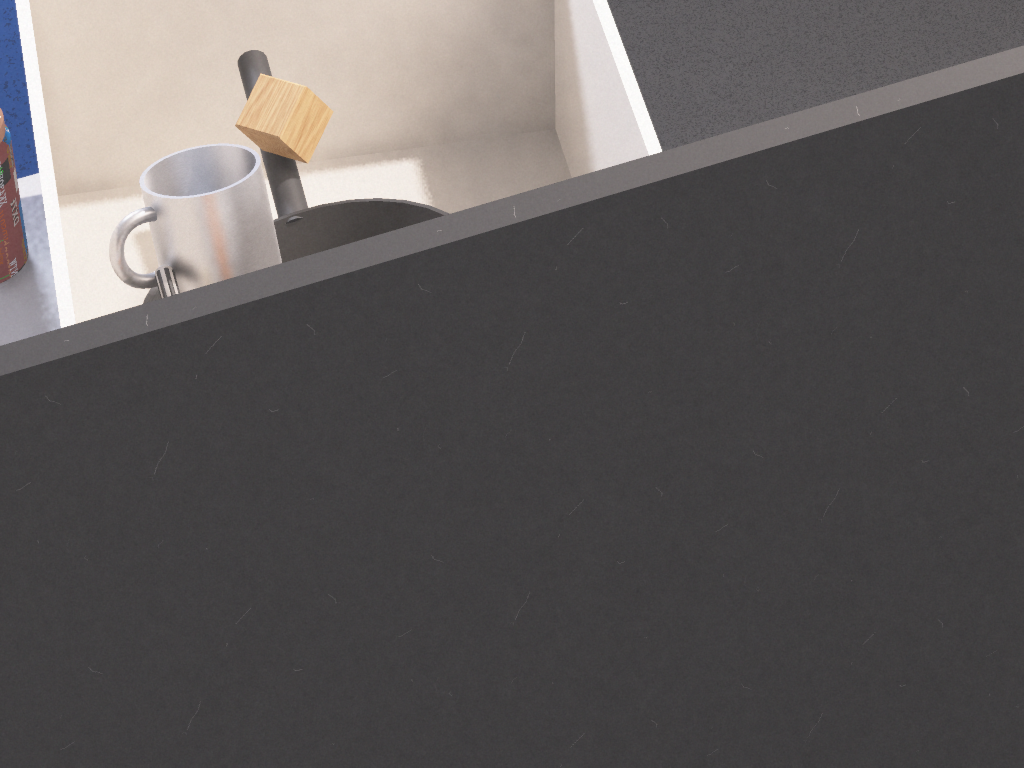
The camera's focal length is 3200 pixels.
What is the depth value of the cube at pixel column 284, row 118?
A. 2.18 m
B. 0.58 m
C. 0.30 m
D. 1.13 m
A. 2.18 m
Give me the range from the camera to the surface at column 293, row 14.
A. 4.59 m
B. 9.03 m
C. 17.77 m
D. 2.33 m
D. 2.33 m
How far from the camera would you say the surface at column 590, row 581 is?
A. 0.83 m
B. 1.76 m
B. 1.76 m
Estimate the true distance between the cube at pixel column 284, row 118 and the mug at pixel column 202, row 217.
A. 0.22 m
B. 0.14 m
B. 0.14 m
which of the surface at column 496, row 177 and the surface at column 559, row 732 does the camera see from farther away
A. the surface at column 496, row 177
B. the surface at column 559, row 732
A. the surface at column 496, row 177
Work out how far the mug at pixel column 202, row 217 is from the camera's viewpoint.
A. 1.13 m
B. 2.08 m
B. 2.08 m
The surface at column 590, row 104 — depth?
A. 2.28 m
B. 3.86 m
A. 2.28 m
